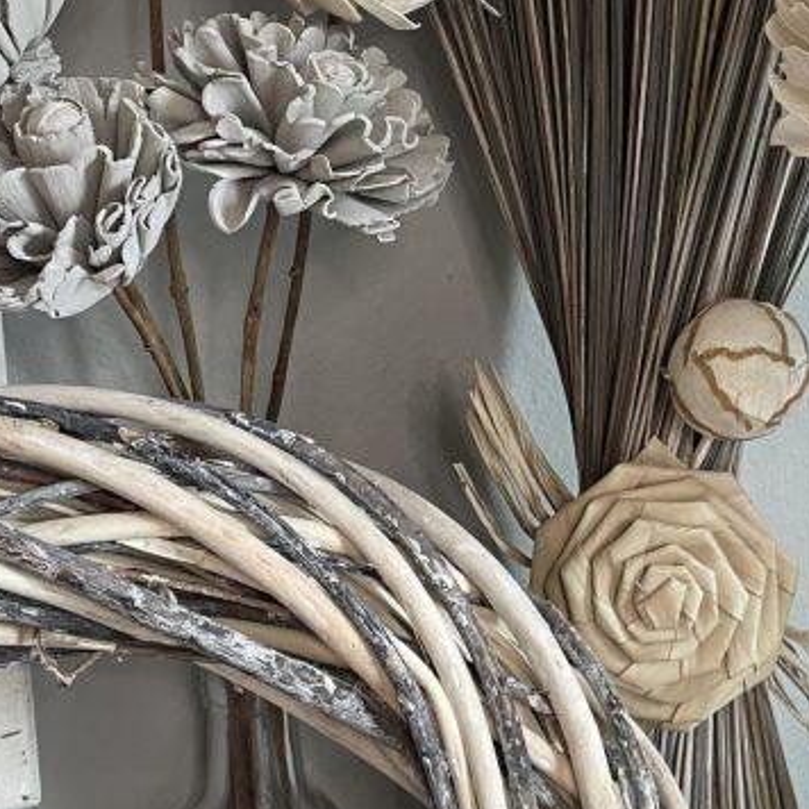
Looking at the round wooden ball ornament at <739, 369>, how wide is it (centimeters)? Roughly is fine. -> ~3 cm
How far from the camera would you say the wood flower stem at <157, 64> is (centimeters)? Roughly is fine. -> ~67 cm
Give an estimate of the distance between the round wooden ball ornament at <739, 369> and the wood flower stem at <157, 64>. Measure in centimeters. Roughly is fine. -> ~16 cm
